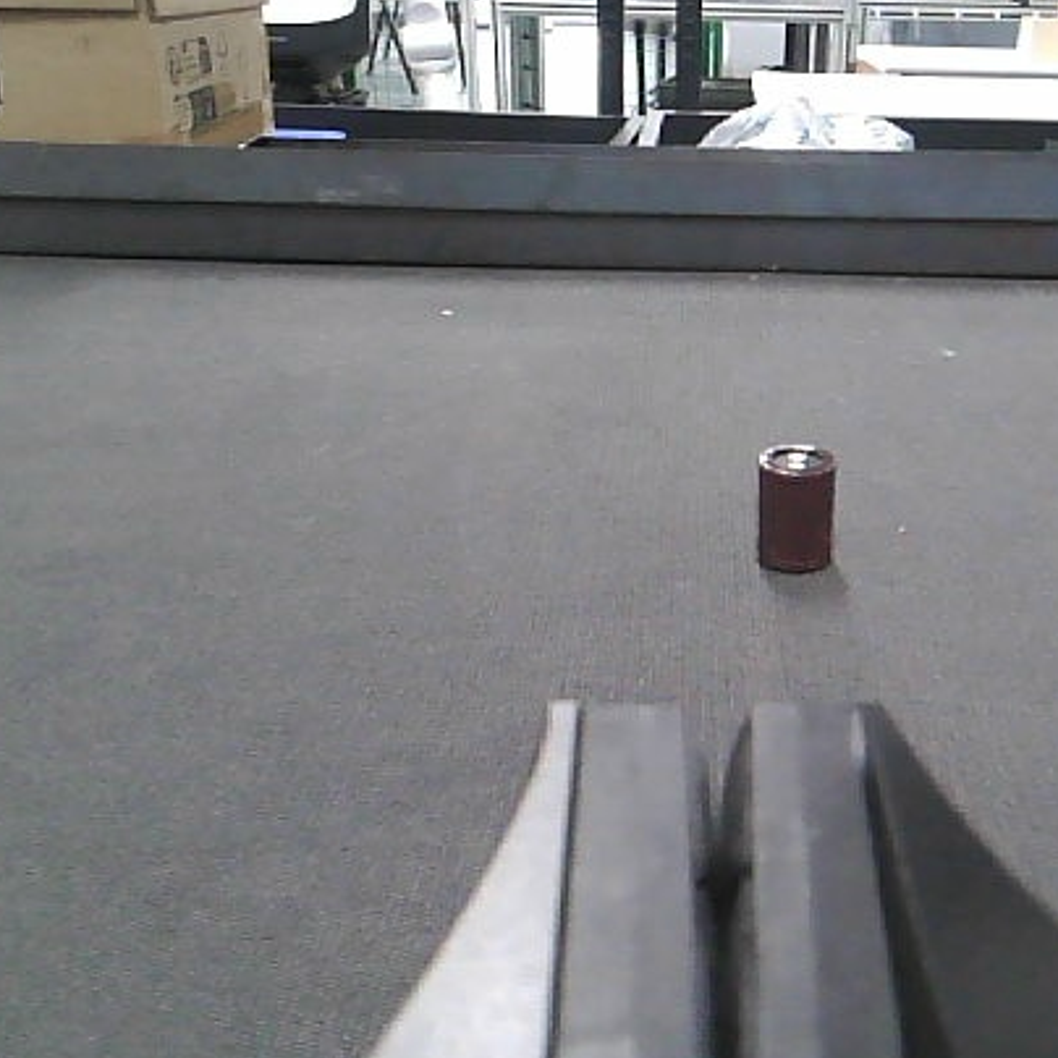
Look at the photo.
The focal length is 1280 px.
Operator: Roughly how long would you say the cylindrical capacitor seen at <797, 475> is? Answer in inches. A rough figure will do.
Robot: 2 inches.
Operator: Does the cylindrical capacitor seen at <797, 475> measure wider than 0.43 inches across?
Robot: Yes.
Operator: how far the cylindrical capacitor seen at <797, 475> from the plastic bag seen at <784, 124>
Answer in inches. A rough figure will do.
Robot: 49 inches.
